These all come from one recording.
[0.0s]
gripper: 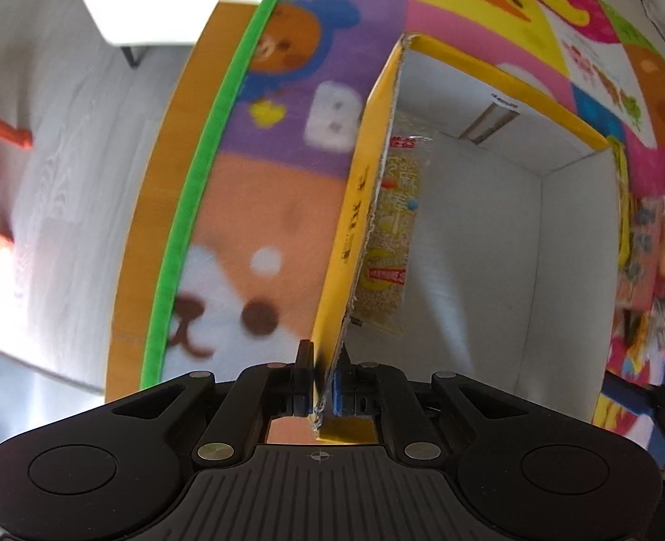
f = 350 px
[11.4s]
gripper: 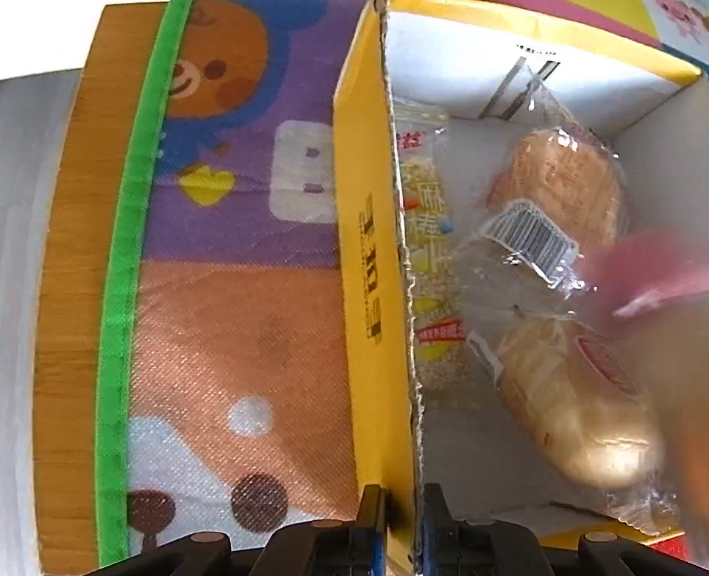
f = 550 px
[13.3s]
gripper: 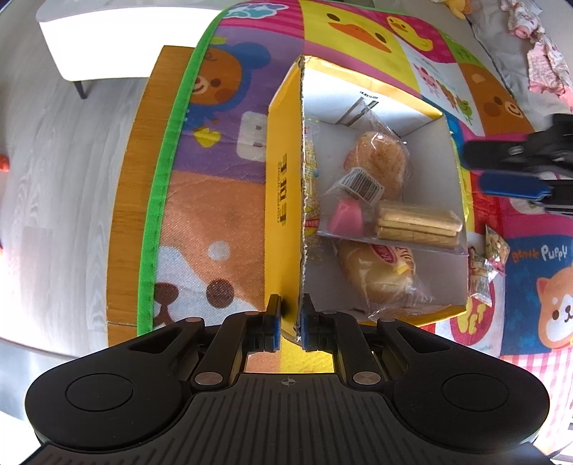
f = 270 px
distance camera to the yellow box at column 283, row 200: 0.156 m
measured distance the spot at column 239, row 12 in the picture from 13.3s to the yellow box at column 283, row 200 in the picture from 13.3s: 0.290 m
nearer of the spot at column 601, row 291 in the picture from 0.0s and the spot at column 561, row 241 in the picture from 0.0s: the spot at column 601, row 291 in the picture from 0.0s
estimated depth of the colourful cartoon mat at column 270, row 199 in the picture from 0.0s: 0.199 m
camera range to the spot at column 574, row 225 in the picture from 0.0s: 0.179 m
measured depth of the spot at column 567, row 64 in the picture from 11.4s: 0.199 m
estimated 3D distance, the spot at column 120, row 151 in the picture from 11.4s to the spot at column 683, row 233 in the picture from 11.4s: 0.238 m
